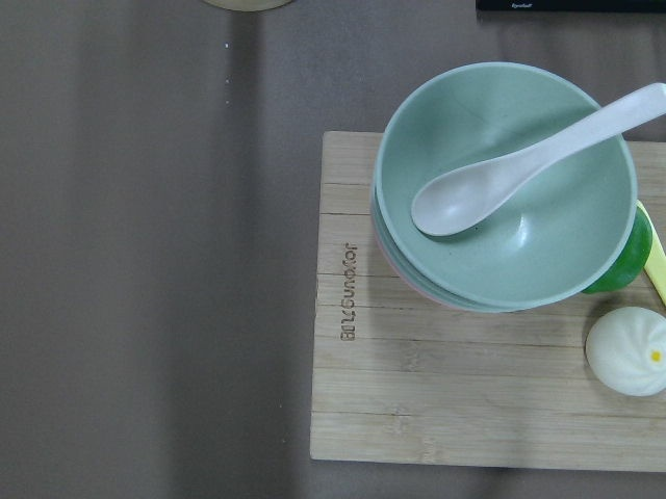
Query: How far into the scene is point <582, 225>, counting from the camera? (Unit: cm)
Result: approximately 27.5 cm
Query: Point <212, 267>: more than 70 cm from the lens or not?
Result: nope
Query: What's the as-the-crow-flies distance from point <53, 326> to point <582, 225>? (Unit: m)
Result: approximately 0.369 m
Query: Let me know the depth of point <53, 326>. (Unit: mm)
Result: approximately 360 mm
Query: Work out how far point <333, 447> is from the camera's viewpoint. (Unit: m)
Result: approximately 0.342 m
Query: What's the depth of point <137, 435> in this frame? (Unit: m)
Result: approximately 0.351 m
